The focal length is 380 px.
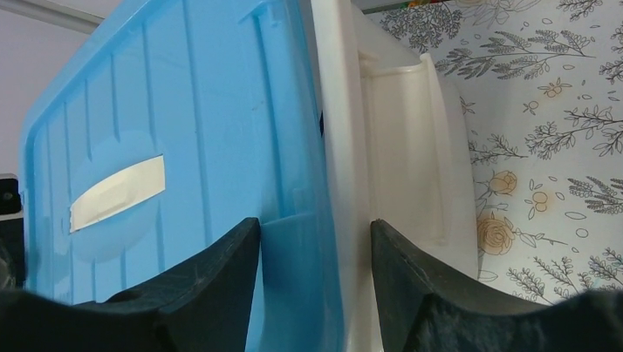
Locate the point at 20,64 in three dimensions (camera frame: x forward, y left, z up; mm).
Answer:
(614, 472, 181)

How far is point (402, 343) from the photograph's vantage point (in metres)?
0.090

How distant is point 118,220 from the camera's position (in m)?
0.228

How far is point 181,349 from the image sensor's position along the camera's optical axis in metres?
0.063

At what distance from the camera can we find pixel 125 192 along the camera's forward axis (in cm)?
22.1

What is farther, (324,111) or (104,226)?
(104,226)

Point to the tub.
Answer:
(405, 157)

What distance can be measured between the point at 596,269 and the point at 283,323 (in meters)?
0.205

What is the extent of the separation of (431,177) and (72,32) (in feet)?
2.317

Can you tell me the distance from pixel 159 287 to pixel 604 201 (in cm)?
25.8

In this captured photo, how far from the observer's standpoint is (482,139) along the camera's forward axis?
281 mm

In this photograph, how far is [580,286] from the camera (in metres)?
0.232

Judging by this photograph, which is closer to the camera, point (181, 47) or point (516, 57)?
point (181, 47)

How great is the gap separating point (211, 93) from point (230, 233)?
8.3cm

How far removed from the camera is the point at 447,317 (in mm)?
61

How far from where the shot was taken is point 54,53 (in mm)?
641

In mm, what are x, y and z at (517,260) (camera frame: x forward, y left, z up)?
(259, -144, -59)

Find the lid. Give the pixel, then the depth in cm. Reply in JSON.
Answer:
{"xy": [179, 139], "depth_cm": 19.1}

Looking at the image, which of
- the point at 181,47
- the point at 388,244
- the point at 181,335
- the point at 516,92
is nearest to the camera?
the point at 181,335
